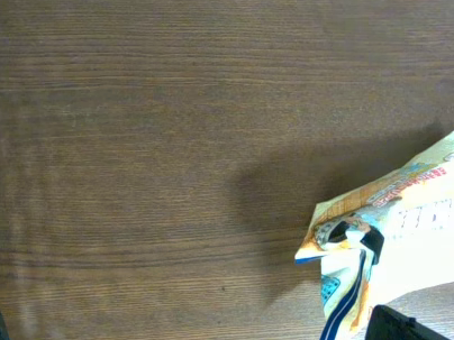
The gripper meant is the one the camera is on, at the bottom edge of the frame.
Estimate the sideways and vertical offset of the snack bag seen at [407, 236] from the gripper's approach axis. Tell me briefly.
It's 0.179 metres to the right and 0.086 metres down.
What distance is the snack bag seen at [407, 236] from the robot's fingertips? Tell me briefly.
My estimate: 0.271 metres.
